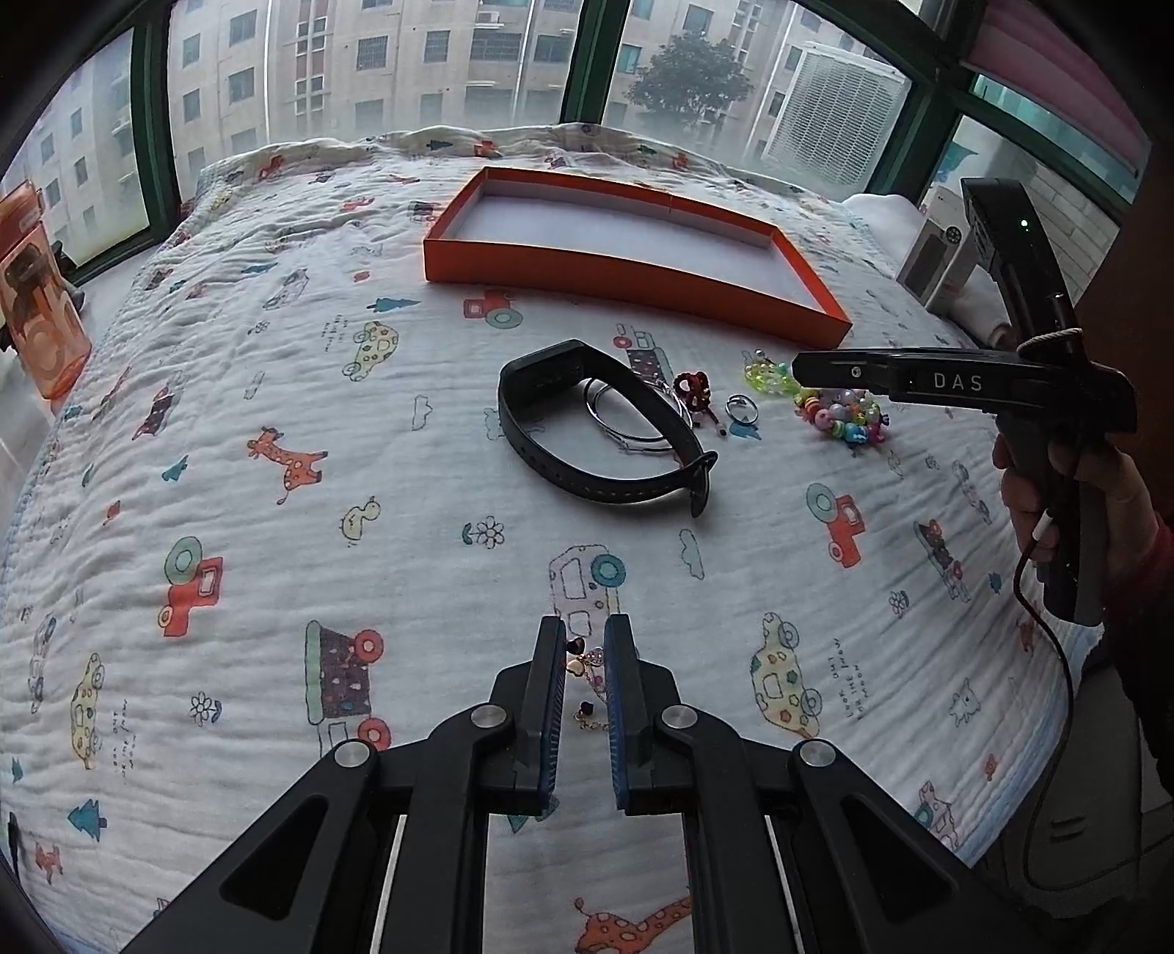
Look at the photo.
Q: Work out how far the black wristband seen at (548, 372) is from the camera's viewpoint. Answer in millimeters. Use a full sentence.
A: The distance between the lens and the black wristband seen at (548, 372) is 194 mm.
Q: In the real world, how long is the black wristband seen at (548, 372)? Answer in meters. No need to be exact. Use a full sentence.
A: The estimated length of the black wristband seen at (548, 372) is 0.10 m.
